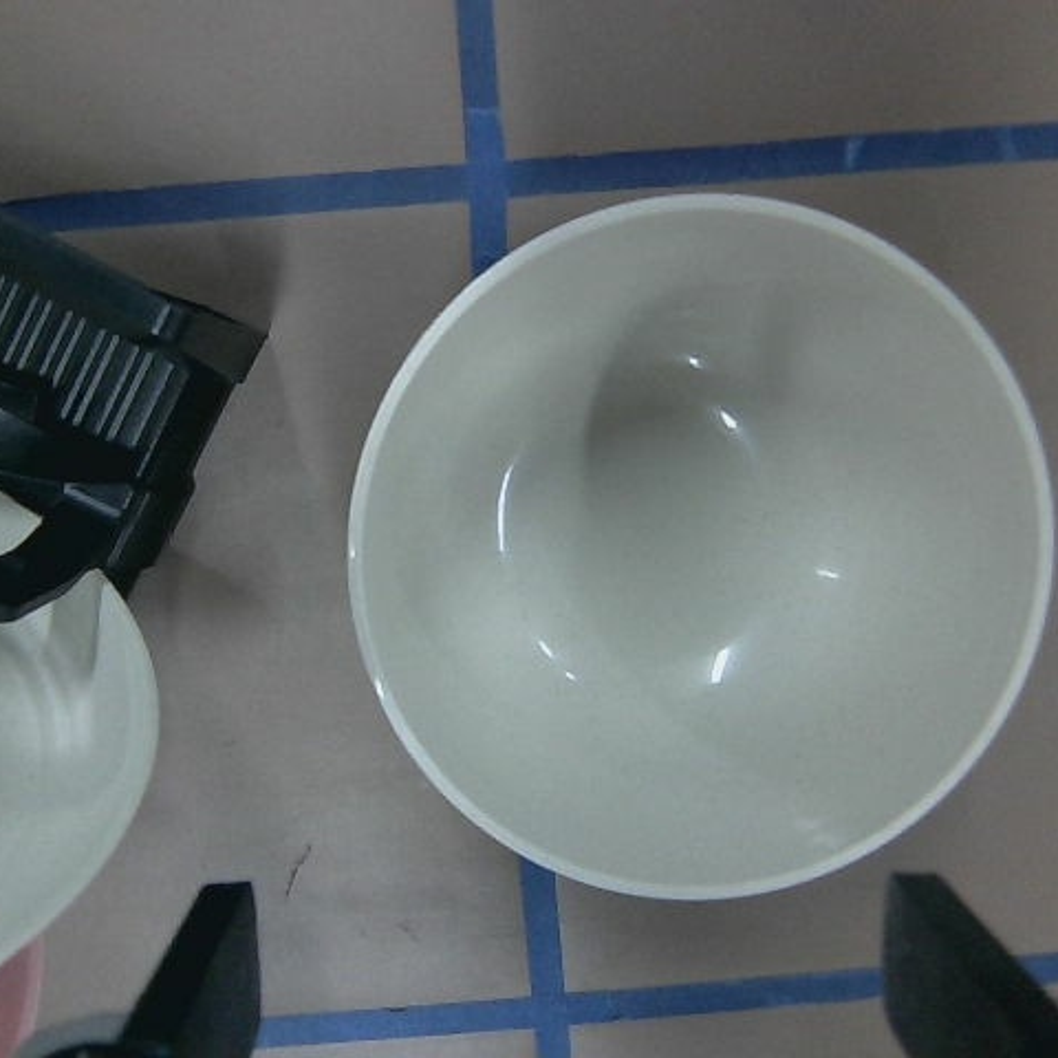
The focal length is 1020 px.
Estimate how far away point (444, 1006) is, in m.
0.304
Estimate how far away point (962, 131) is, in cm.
27.2
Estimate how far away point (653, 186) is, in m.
0.272
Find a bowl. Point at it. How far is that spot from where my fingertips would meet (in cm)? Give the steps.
Where the fingertips would meet: at (563, 899), depth ≈ 16.0 cm
Bowl: at (702, 541), depth ≈ 28.8 cm
Ahead = object depth − fingertip depth = 28.8 − 16.0 = 12.8 cm
Right of the fingertips ≈ 4.9 cm
Down from the fingertips ≈ -5.5 cm
Total distance = √(ahead² + right² + down²) = √(12.8² + 4.9² + (-5.5)²) = 14.8 cm
